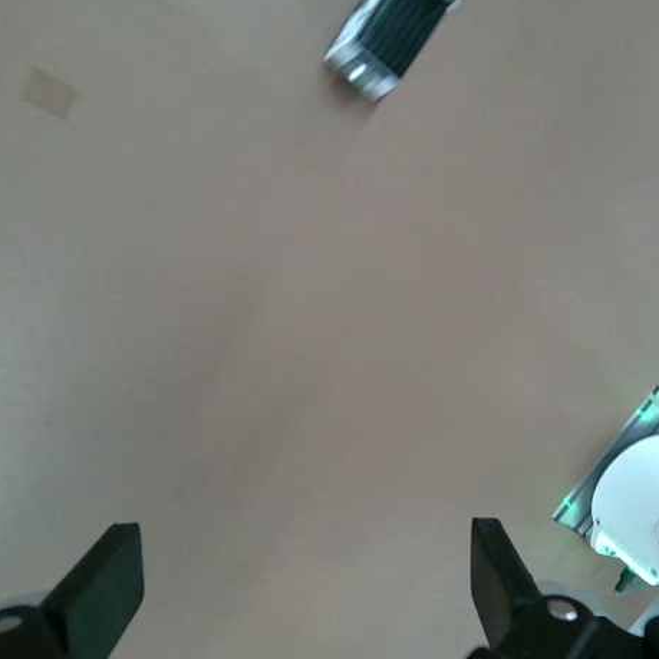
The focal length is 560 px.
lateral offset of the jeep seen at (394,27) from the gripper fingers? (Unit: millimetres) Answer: Right by 44 mm.
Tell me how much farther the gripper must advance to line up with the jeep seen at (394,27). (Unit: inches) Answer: 9.5 in.
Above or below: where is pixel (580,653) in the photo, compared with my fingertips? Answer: Below.
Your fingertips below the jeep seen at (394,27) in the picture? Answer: Yes.
